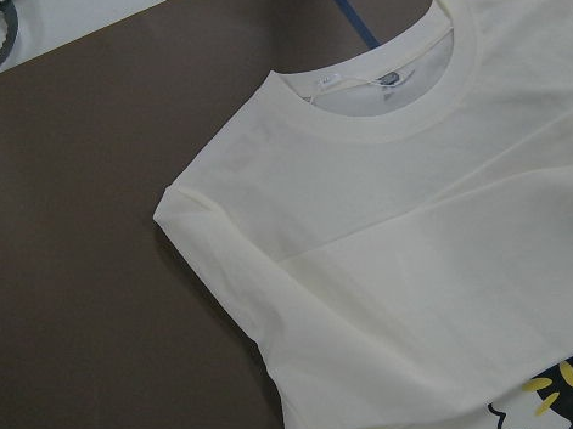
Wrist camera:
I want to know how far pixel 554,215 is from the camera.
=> approximately 42.0cm
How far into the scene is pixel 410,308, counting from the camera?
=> approximately 39.5cm
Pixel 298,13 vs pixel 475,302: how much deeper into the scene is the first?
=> approximately 11.3cm
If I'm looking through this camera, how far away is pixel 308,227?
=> approximately 42.4cm
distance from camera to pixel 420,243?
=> approximately 41.5cm
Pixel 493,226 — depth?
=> approximately 41.8cm
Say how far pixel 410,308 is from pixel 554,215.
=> approximately 13.4cm
